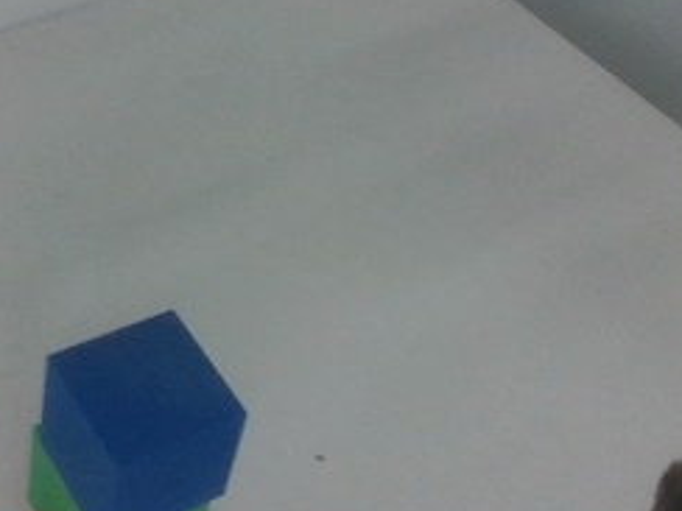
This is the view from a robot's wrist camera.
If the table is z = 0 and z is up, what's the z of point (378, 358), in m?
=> Roughly 0.000 metres.
